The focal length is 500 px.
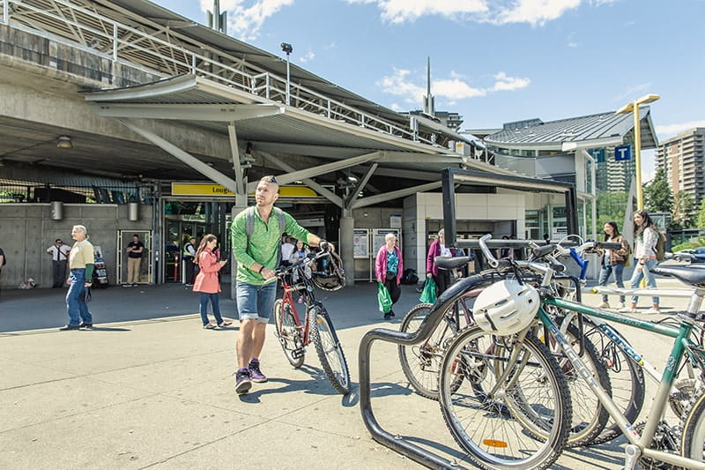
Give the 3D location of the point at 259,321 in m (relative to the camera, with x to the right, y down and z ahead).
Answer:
(-0.85, 0.79, 4.52)

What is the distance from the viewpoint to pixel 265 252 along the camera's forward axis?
15.0 feet

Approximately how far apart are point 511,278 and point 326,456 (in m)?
1.52

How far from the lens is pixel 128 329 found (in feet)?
26.9

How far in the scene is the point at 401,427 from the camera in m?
3.43

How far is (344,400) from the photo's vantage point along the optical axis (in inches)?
159

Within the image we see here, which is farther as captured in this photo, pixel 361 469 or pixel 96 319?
pixel 96 319

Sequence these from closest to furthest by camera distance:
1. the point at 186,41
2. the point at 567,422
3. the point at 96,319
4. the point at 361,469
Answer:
the point at 567,422 → the point at 361,469 → the point at 96,319 → the point at 186,41

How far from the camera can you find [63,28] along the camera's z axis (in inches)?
635

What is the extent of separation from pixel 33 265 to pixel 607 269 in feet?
57.3

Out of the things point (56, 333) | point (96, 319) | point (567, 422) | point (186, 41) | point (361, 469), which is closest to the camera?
point (567, 422)

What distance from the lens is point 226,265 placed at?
2325cm

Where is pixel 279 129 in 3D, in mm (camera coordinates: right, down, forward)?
(-1804, -2625, 12289)

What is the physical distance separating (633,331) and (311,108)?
15941 millimetres

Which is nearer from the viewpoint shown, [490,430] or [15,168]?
[490,430]

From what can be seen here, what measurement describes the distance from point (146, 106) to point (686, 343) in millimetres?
11163

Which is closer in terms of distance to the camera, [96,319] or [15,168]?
[96,319]

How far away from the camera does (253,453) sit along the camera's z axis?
2990 mm

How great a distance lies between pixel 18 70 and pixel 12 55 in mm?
397

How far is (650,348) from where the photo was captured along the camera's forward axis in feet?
18.1

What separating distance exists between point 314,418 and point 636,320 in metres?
2.26

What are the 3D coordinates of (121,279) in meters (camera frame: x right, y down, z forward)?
(-8.27, 1.58, 17.70)

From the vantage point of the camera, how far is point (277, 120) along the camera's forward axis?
11.2m
